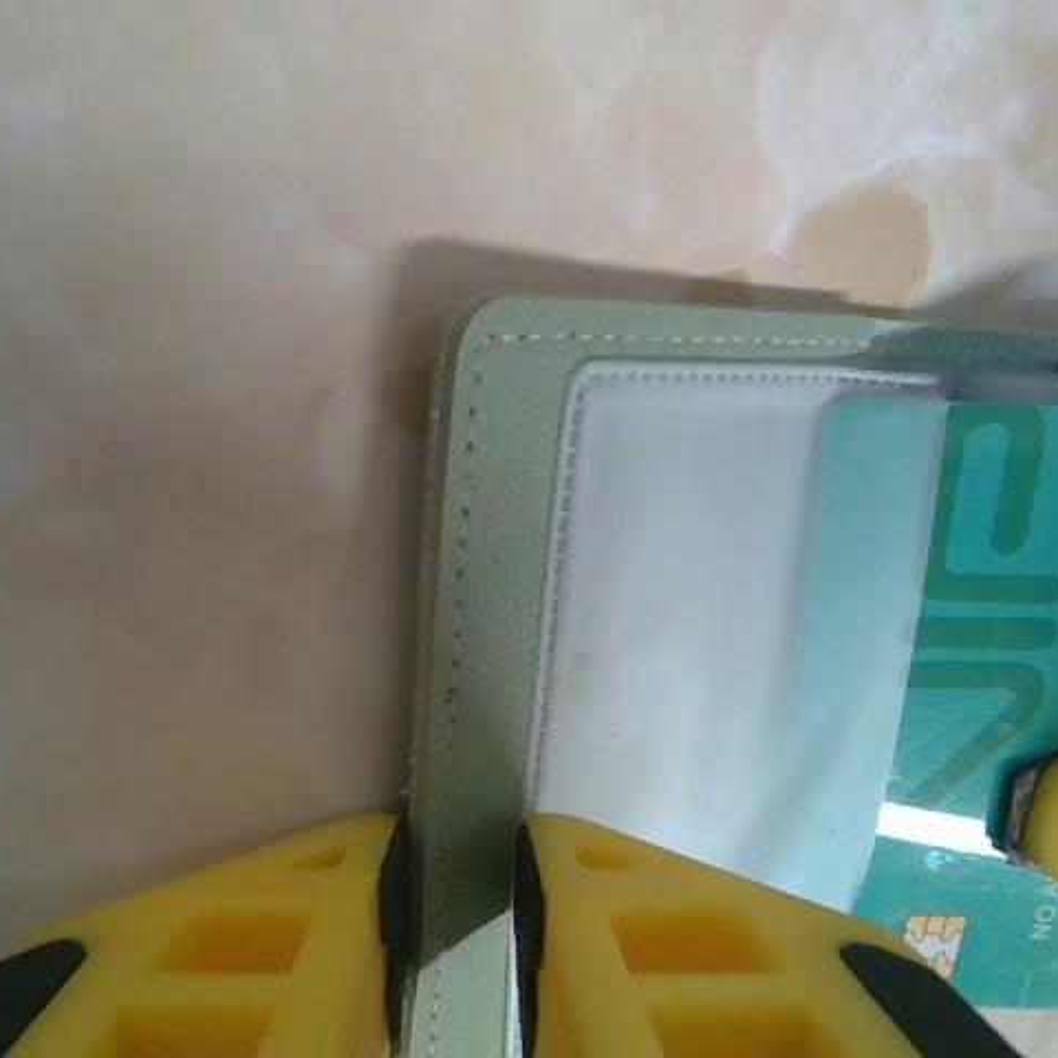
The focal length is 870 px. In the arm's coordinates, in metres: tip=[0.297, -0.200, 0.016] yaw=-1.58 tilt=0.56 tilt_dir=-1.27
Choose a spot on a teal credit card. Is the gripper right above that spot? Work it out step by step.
Teal credit card: pixel (1045, 633)
Spot straight below the gripper: (462, 852)
Error right in the image ~ 0.072 m
Error up in the image ~ 0.019 m
Image right, in the arm's axes = (cos(yaw), sin(yaw)) = (cos(-1.58), sin(-1.58)) = (-0.009, -1.000)
Image up, in the arm's axes = (-sin(yaw), cos(yaw)) = (1.000, -0.009)
Move = error right * image right + error up * image up = 0.072 * (-0.009, -1.000) + 0.019 * (1.000, -0.009) = (0.018, -0.072) m
Target = tip + move = (0.297, -0.200) + (0.018, -0.072) = (0.315, -0.272) m
Distance to move = sqrt(0.018**2 + (-0.072)**2) = 0.074 m
Lined up (within 0.02 m)? 0.074 >= 0.02, so no
